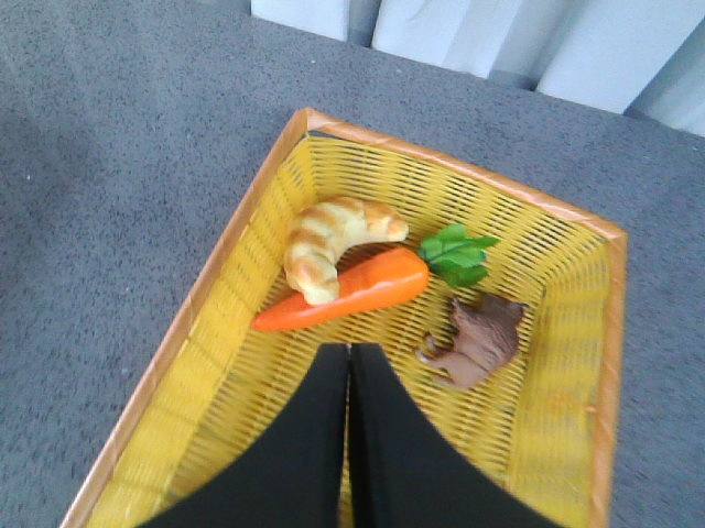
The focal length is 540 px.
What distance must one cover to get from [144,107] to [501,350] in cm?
37.6

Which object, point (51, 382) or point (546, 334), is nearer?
point (51, 382)

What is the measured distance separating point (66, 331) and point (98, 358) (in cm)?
3.2

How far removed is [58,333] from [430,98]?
398mm

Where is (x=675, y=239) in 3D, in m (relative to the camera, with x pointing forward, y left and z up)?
(0.524, -0.313, 0.012)

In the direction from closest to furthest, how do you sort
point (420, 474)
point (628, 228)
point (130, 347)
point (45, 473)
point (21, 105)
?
point (420, 474), point (45, 473), point (130, 347), point (21, 105), point (628, 228)

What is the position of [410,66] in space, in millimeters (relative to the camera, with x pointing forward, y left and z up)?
(570, -64, 194)

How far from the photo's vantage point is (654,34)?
48.7 centimetres

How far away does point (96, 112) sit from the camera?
1.607ft

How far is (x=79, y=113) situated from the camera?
48.7cm

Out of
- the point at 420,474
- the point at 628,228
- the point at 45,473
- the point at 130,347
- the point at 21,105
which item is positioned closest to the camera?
the point at 420,474

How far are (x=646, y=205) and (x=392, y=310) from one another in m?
0.290

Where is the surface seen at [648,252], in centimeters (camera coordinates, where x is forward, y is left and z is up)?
(51.2, -28.0, -0.1)

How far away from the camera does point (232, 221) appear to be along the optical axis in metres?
0.381

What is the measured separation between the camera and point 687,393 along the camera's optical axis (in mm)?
456

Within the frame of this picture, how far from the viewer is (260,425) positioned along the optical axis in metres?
0.384

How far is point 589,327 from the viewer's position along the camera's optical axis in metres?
0.411

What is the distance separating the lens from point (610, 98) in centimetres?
56.6

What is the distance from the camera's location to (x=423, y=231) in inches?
18.43

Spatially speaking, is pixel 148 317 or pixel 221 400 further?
pixel 148 317

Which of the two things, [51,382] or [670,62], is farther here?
[670,62]

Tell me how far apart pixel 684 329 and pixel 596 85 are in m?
0.252

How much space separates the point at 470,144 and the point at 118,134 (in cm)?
32.9
